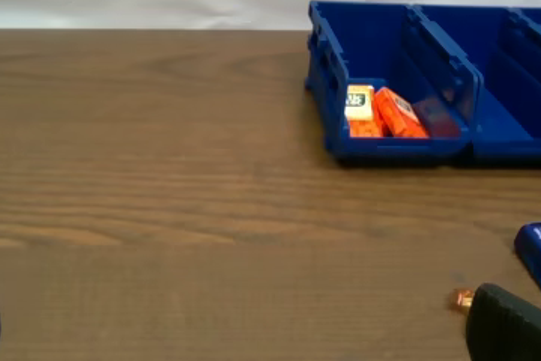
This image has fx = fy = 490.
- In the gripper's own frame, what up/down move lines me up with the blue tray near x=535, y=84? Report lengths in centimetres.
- down 7.8 cm
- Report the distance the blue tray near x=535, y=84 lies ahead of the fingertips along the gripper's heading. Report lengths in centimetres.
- approx. 34.2 cm
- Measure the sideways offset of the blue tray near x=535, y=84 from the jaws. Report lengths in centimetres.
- right 25.1 cm
